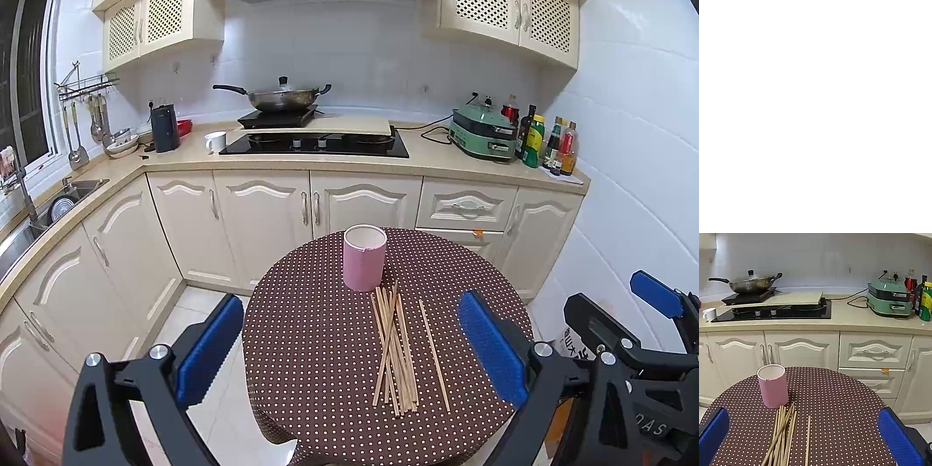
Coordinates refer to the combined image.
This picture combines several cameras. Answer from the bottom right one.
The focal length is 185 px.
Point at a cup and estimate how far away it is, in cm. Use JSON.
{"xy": [772, 385], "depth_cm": 49.4}
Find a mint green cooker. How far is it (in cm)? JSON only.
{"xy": [890, 300], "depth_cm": 90.9}
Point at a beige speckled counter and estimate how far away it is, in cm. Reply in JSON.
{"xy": [864, 320], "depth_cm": 93.0}
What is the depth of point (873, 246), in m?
1.119
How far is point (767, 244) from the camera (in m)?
1.236
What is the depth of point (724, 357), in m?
1.125
